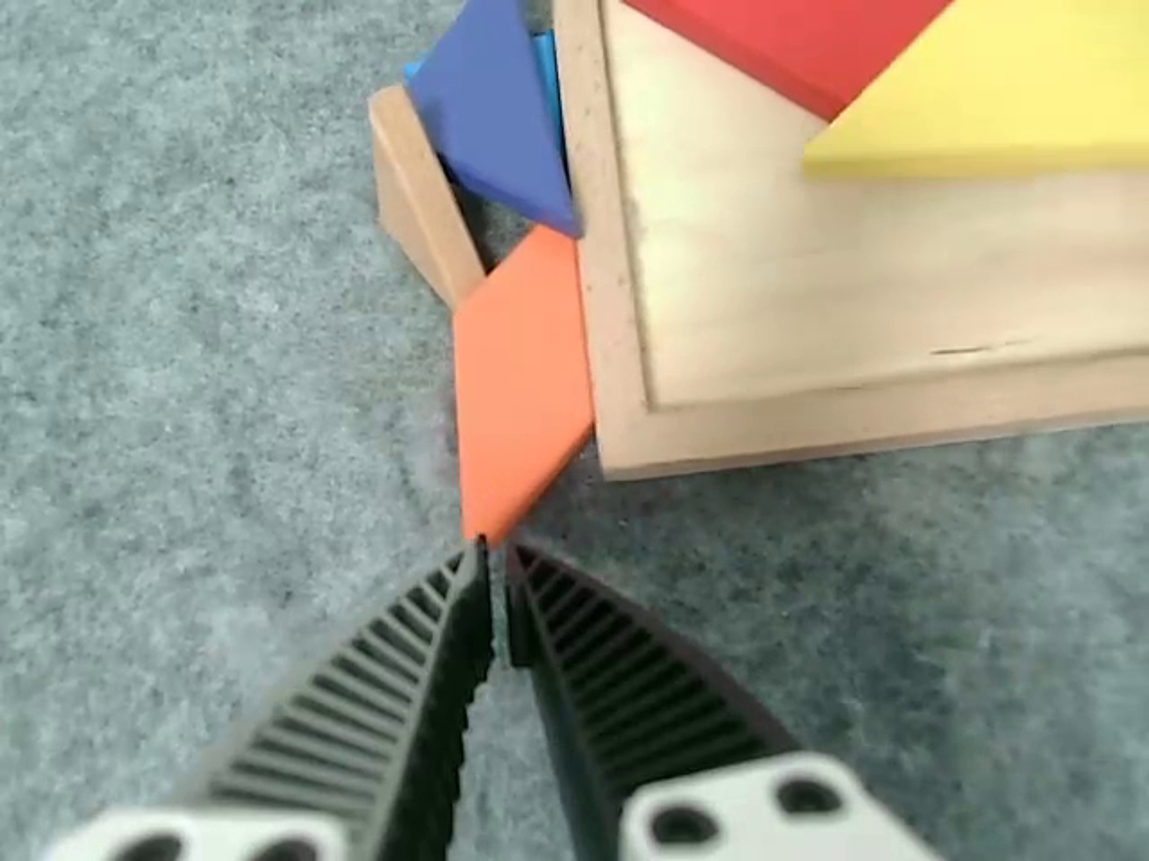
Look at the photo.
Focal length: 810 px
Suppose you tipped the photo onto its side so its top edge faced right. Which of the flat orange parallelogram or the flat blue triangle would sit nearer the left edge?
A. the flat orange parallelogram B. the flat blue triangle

A.

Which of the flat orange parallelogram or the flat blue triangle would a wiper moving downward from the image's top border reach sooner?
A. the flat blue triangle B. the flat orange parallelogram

A.

